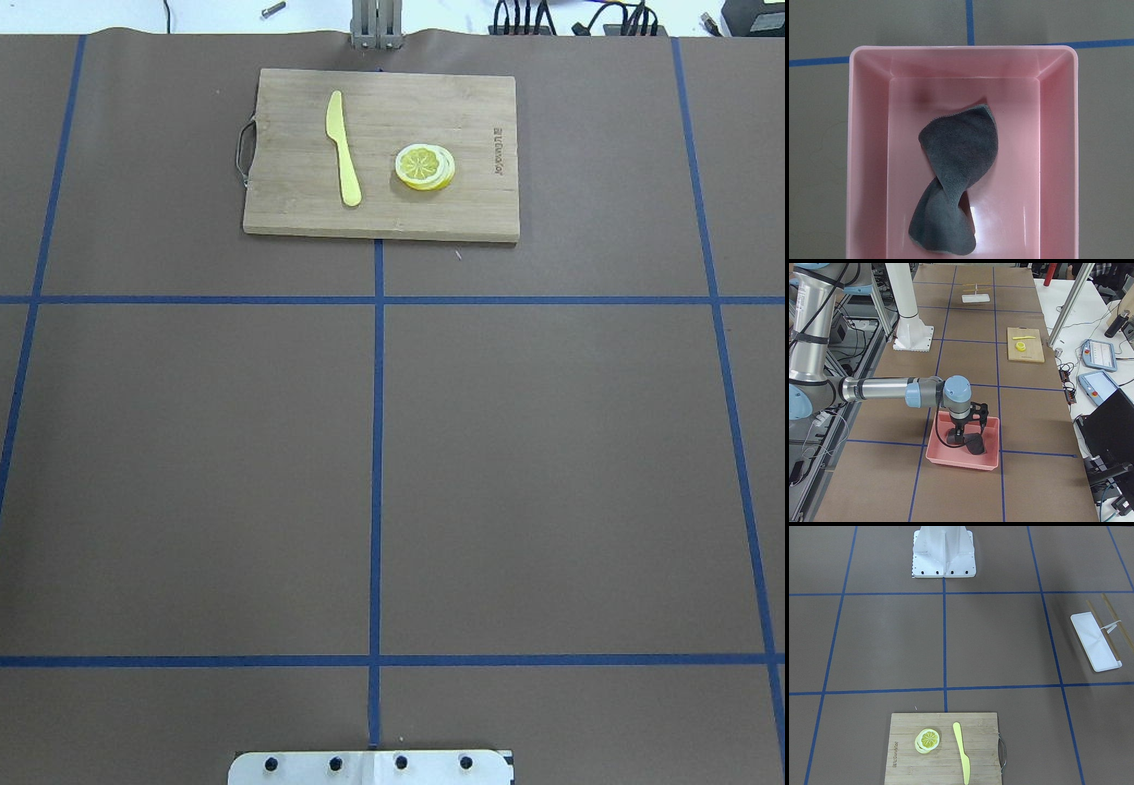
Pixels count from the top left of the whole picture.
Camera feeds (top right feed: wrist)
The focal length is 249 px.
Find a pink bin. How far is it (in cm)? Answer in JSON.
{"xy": [870, 162], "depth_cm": 31.5}
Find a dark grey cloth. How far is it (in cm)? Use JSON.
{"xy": [956, 156], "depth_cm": 30.3}
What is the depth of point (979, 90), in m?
0.367
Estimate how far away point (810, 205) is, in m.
0.376
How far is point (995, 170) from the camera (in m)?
0.364
